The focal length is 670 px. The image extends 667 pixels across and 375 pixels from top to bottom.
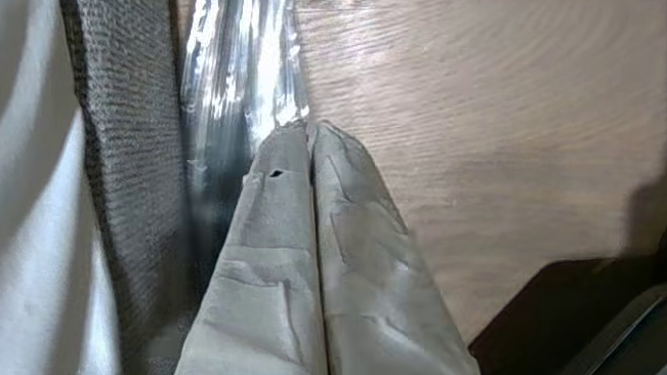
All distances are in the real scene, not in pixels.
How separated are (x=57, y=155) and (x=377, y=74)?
1.364 ft

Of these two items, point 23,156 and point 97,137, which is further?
point 97,137

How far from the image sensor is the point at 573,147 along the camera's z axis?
0.63m

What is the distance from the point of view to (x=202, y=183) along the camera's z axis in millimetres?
560

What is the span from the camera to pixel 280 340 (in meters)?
0.08

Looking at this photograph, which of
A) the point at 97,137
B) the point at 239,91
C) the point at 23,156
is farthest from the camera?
the point at 239,91

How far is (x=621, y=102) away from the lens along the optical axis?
623 millimetres

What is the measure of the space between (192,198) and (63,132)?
0.33m

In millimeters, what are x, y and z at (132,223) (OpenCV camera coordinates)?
(-102, 18, 328)

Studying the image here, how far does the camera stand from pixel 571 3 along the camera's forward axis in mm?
605

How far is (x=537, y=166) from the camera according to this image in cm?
63.2

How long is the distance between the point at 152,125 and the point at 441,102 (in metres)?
0.31

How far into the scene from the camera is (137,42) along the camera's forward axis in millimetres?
365

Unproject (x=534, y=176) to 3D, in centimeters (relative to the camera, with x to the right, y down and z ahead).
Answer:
(17.9, -1.0, 63.4)

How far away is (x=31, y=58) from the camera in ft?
0.69

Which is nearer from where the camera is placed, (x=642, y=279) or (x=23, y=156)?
(x=23, y=156)

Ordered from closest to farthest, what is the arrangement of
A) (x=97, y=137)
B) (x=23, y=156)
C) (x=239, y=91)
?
(x=23, y=156) < (x=97, y=137) < (x=239, y=91)

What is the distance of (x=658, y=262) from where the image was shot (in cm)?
64.3

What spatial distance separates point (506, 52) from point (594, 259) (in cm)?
21.0

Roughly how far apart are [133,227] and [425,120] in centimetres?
35.1

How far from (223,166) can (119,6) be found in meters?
0.24

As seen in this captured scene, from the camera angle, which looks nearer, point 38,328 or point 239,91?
point 38,328

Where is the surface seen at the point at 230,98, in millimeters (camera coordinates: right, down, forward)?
(-90, -76, 561)
